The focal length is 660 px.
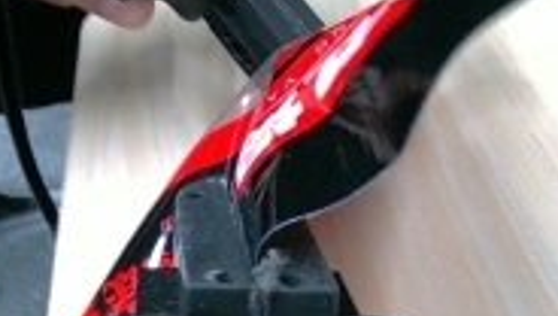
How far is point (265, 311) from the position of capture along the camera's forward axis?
0.250 ft

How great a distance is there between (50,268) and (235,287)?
113.1cm

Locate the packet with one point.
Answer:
(344,77)

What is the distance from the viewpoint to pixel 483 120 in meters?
0.22

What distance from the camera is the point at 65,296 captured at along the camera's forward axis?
21.3cm

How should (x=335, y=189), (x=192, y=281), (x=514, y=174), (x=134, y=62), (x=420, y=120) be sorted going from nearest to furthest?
(x=192, y=281) < (x=335, y=189) < (x=514, y=174) < (x=420, y=120) < (x=134, y=62)

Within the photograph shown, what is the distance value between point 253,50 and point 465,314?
0.09 meters

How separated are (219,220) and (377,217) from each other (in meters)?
0.12

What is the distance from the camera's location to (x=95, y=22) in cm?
34.4

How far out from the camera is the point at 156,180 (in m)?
0.24

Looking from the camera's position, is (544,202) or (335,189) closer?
(335,189)

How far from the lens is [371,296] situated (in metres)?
0.19

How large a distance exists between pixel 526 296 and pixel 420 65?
0.09 metres

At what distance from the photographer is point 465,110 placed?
0.23m

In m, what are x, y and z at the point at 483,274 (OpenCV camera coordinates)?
(0.052, 0.031, 0.182)

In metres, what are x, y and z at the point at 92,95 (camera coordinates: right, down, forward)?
(-0.086, -0.029, 0.296)

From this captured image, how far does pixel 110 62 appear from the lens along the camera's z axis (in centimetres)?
31.1

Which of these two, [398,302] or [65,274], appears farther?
[65,274]
